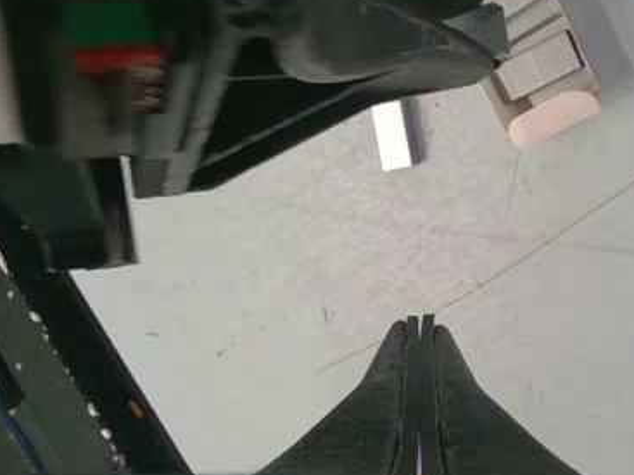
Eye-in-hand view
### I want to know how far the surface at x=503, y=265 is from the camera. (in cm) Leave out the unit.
25.2

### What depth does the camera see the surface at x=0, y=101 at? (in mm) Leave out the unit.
70

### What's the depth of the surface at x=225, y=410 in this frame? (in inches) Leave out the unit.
13.3

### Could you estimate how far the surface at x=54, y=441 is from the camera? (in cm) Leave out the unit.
40.1

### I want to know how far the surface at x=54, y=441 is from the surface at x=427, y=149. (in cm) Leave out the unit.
26.1

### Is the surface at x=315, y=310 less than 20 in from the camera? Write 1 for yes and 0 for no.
1

